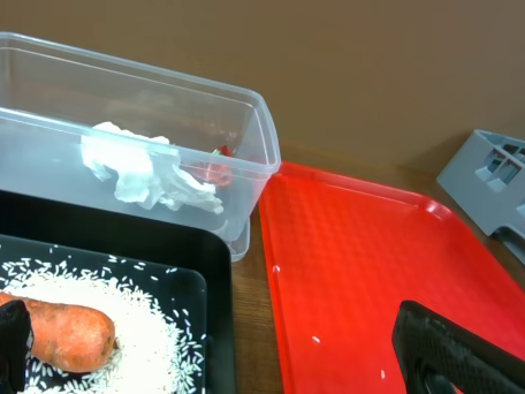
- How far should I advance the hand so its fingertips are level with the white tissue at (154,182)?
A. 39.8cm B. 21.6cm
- B
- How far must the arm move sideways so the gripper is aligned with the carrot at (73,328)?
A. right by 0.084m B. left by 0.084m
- B
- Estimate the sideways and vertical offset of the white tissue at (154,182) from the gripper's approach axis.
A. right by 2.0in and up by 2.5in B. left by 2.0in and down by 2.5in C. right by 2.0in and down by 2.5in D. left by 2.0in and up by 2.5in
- B
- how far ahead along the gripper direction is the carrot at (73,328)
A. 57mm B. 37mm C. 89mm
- C
